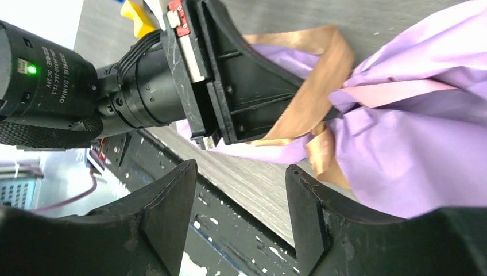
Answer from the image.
Q1. Hooking the lilac paper at pixel x=411, y=148 and towing it leftward across the picture would take it which way, toward the centre or away from the centre?
A1. toward the centre

Q2. Gust hitting the tan ribbon at pixel x=319, y=40 on its centre-facing side: would it move left or right in the photo?
A2. right

Q3. Would swinging the camera right bring the tan ribbon at pixel x=319, y=40 closer to the middle of the image?
A3. yes

Q4. In an upside-down mirrored copy of this picture, flipped only top to bottom, which half holds the part of the lilac paper at pixel x=411, y=148: right or left?
A4. right

